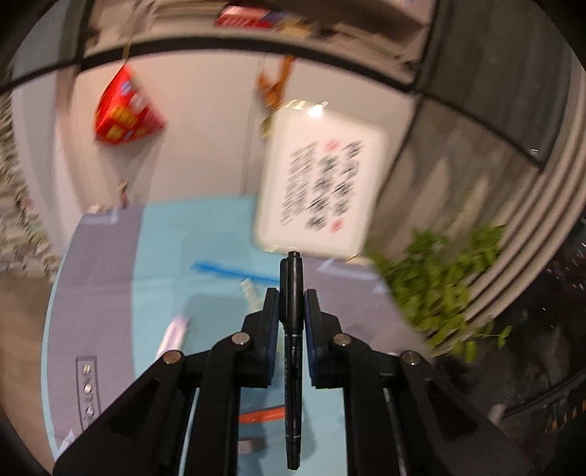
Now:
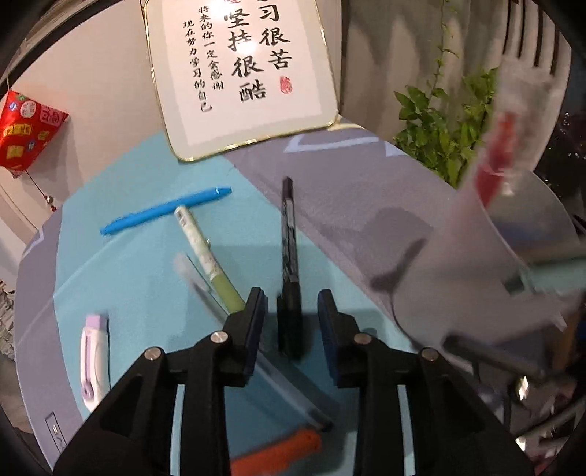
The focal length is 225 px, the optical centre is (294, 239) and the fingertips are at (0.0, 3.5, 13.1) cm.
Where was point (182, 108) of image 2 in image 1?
[273, 214]
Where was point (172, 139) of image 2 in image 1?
[260, 230]
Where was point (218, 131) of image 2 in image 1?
[287, 239]
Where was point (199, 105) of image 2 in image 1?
[282, 218]
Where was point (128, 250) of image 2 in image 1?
[211, 288]
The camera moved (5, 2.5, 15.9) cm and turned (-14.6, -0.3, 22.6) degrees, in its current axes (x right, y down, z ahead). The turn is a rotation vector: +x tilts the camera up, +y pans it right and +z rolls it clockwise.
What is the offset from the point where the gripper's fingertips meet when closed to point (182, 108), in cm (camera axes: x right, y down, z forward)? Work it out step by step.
In image 1: (273, 214)
Lens distortion: too large to triangulate
Estimated depth: about 18.2 cm
Right of the camera: about -11.5 cm
Down from the camera: about -13.5 cm
Offset = (right, down, depth) - fingertips = (-11.5, -13.5, 18.2) - (0.0, 3.5, 13.1) = (-11.5, -17.0, 5.1) cm
Would the fingertips close on that exact spot? no
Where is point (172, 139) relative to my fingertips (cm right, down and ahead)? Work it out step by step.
In image 1: (260, 230)
Lens distortion: too large to triangulate
Estimated depth: about 19.5 cm
Right of the camera: about -12.8 cm
Down from the camera: about -10.5 cm
Offset = (right, down, depth) - fingertips = (-12.8, -10.5, 19.5) - (0.0, 3.5, 13.1) = (-12.8, -14.0, 6.4) cm
Would the fingertips close on that exact spot? no
